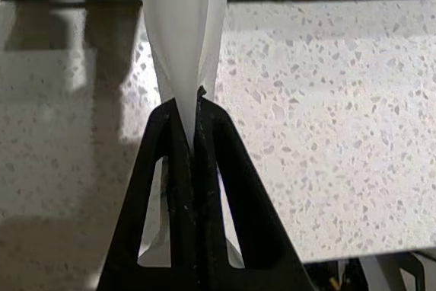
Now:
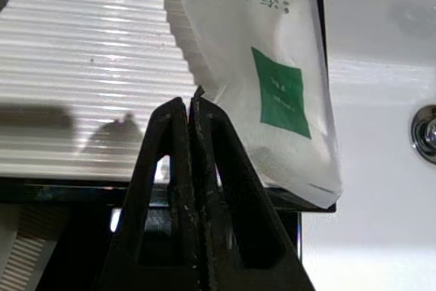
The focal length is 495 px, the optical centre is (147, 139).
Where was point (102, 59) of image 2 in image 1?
out of view
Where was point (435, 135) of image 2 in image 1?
out of view
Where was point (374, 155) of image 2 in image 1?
out of view
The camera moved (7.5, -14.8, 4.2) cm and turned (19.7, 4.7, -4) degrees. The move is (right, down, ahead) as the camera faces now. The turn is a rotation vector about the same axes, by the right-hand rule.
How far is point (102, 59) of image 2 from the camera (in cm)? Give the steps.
In image 1: out of view, so can't triangulate
Estimated depth ≈ 18.5 cm
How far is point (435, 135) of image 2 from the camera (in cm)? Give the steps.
In image 1: out of view, so can't triangulate
Estimated depth ≈ 45.8 cm
